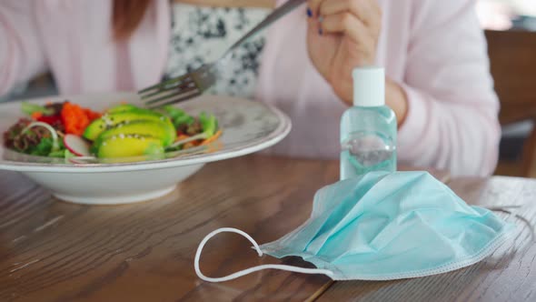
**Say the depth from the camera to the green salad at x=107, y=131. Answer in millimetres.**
735 millimetres

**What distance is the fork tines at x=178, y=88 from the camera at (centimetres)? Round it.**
83 centimetres

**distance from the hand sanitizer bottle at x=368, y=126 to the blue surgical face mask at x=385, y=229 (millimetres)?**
111 millimetres

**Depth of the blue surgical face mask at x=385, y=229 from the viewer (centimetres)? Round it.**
60 centimetres

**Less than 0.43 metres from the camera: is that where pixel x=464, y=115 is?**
No

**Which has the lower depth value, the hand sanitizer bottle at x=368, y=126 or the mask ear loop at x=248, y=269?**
The mask ear loop

